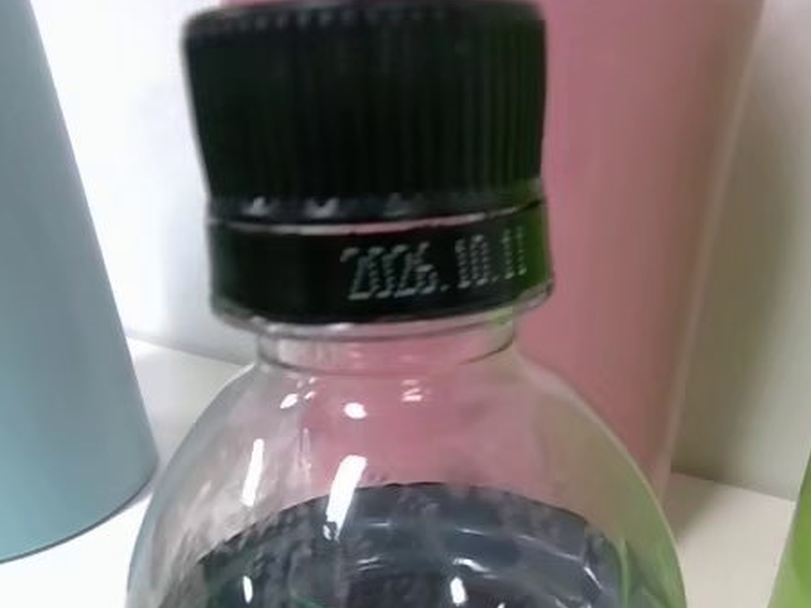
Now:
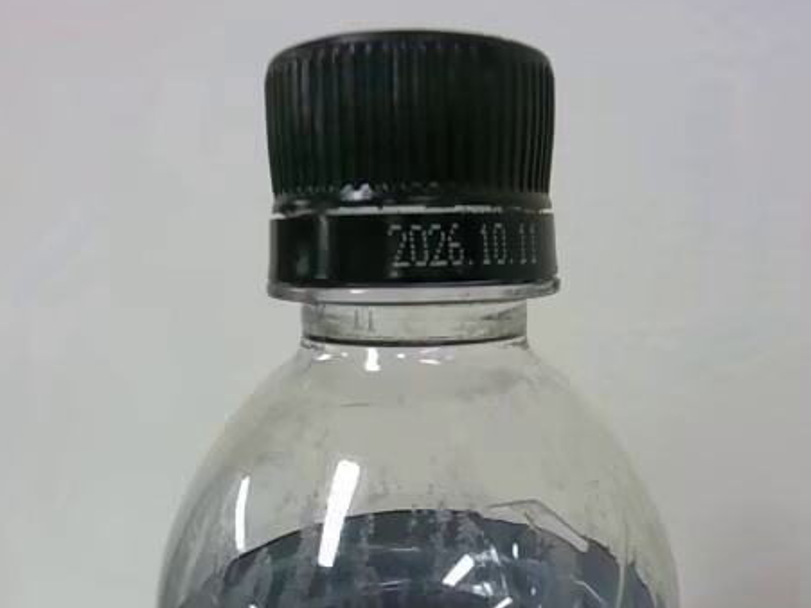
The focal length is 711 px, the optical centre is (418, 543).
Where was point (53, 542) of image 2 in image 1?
out of view
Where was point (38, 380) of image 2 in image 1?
out of view
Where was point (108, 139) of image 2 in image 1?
out of view
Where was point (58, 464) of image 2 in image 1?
out of view
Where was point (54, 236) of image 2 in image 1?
out of view
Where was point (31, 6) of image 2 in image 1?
out of view
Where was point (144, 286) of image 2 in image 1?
out of view
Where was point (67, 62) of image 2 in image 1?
out of view
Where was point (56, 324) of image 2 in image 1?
out of view
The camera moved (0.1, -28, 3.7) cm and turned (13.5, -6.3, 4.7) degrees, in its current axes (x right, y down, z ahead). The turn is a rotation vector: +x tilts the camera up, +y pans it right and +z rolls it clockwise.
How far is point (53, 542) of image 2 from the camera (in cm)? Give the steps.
Same point in image 1: out of view, so can't triangulate
Depth by eye ≈ 43.8 cm
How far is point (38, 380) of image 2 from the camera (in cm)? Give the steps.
Same point in image 1: out of view, so can't triangulate
Depth by eye ≈ 36.6 cm
